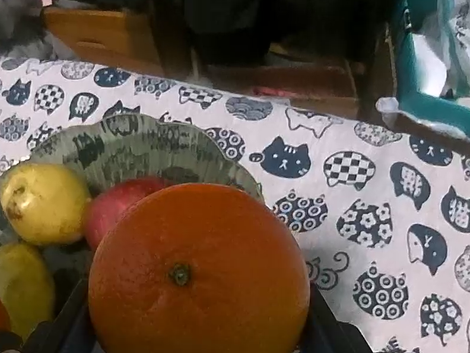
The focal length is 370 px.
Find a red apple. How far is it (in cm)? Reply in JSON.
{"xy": [110, 204], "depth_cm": 22.5}
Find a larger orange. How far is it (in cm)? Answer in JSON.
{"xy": [199, 290], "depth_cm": 8.8}
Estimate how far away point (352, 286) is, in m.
0.212
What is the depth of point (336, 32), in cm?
55.5
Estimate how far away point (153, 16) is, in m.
0.672
